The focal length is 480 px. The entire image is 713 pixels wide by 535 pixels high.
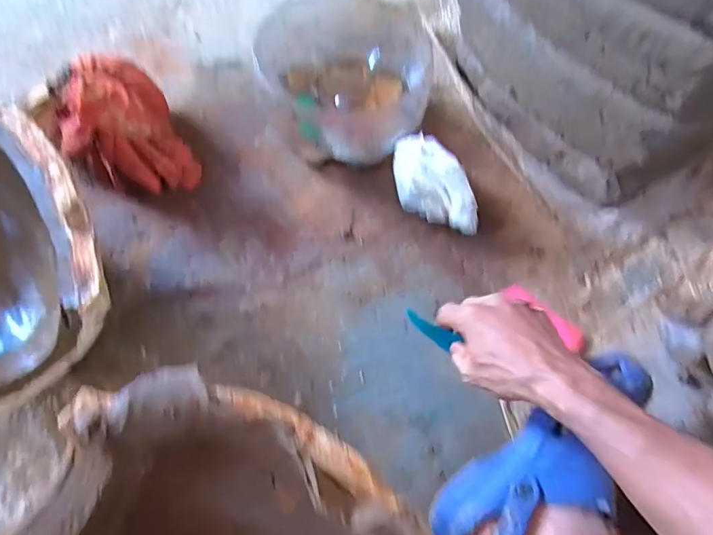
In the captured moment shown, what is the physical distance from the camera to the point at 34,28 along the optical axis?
788mm

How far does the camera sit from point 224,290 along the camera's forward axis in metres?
0.60

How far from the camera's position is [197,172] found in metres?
0.66

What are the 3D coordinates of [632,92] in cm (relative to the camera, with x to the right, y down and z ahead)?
(31.7, -20.1, 55.2)

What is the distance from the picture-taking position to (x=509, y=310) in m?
0.44

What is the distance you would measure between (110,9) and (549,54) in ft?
2.38

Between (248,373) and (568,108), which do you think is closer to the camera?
(248,373)

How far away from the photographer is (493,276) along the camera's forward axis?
636mm

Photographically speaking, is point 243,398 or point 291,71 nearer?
point 243,398

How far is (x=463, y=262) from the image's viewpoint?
2.116 feet

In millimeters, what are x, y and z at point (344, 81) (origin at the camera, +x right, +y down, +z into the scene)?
(-19, -295, 754)

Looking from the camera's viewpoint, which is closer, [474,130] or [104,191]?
[104,191]

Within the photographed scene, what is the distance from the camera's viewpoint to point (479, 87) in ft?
2.52

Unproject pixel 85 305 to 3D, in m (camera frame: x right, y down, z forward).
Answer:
(-0.261, 0.036, 0.454)

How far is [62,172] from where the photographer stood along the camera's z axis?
491 mm

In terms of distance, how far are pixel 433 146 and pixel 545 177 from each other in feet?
0.62

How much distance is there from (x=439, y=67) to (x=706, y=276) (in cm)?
50.0

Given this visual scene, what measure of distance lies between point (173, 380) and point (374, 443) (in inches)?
9.86

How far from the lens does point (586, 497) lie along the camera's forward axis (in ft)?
1.37

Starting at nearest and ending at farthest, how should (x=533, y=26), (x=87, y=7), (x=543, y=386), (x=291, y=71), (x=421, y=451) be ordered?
(x=543, y=386) → (x=421, y=451) → (x=533, y=26) → (x=291, y=71) → (x=87, y=7)

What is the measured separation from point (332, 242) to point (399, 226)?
0.318 ft

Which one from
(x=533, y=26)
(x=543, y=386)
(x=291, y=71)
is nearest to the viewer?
(x=543, y=386)

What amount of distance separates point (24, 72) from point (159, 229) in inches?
14.69
